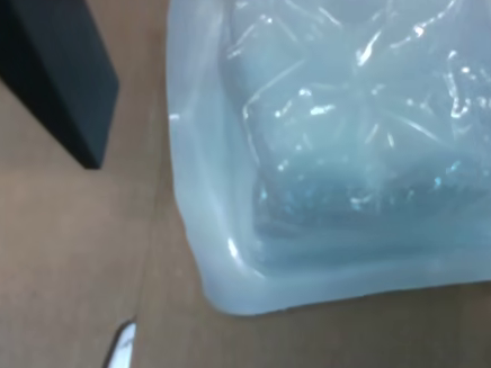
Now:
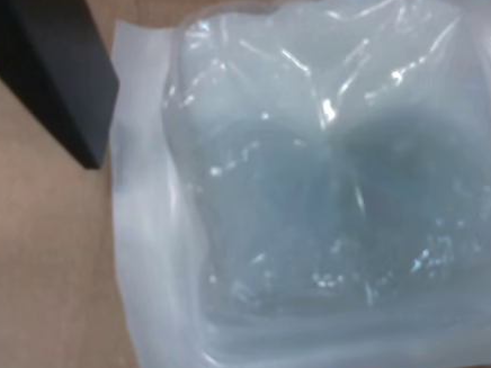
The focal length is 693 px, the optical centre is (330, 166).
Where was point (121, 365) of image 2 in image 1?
[179, 277]
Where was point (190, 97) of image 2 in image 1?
[238, 50]
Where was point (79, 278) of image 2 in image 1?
[142, 205]
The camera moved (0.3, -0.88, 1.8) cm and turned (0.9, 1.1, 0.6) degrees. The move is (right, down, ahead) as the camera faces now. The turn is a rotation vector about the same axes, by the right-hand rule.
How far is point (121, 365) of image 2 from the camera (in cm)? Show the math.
Same point in image 1: (179, 277)
Lens distortion: small
Without the rotation = (179, 277) rotated by (-0.9, -1.1, -0.6) degrees = (166, 290)
Disparity in y = 290 − 365 = -75 px
Pixels from centre = 290 − 166 = 124 px
Depth = (focal length × move down − pixels from centre × move ahead) / disparity = (693 × (-0.88) − 124 × 1.8) / (-75) = (-609.84 − 223.2) / (-75) = -833.04 / (-75) = 11.1 cm
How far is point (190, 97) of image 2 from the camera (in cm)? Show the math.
Same point in image 1: (238, 50)
Lens distortion: small
Without the rotation = (238, 50) rotated by (-0.9, -1.1, -0.6) degrees = (224, 62)
Disparity in y = 62 − 97 = -35 px
Pixels from centre = 62 − 166 = -104 px
Depth = (focal length × move down − pixels from centre × move ahead) / disparity = (693 × (-0.88) − (-104) × 1.8) / (-35) = (-609.84 − (-187.2)) / (-35) = -422.64 / (-35) = 12.1 cm
